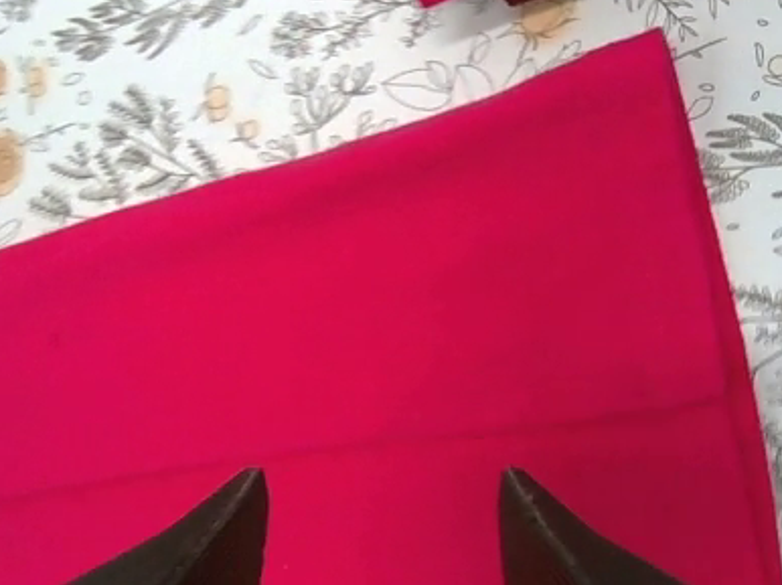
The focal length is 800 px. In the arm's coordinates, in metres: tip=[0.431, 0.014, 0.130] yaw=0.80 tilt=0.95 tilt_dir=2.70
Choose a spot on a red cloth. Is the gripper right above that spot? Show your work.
Red cloth: at (430, 304)
Where the gripper would land: (535, 444)
Gap right in the image ≈ -0.035 m
Gap up in the image ≈ 0.046 m
Image right, in the arm's axes = (cos(yaw), sin(yaw)) = (cos(0.80), sin(0.80)) = (0.697, 0.717)
Image up, in the arm's axes = (-sin(yaw), cos(yaw)) = (-0.717, 0.697)
Move = gap right × image right + gap up × image up = -0.035 × (0.697, 0.717) + 0.046 × (-0.717, 0.697) = (-0.057, 0.007) m
Goal = tip + move = (0.431, 0.014) + (-0.057, 0.007) = (0.374, 0.021) m
Distance to move = √((-0.057)² + 0.007²) = 0.057 m
Lined up (within 0.02 m)? 0.057 ≥ 0.02, so no
